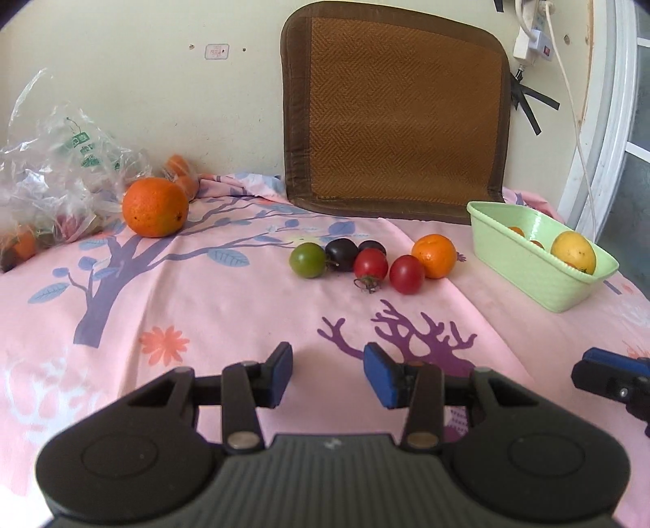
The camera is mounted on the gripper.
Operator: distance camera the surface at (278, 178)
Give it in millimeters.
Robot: 421 mm
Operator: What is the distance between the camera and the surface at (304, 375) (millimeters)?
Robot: 159 mm
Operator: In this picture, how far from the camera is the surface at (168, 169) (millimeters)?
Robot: 356 mm
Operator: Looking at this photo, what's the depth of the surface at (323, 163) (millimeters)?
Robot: 428 mm
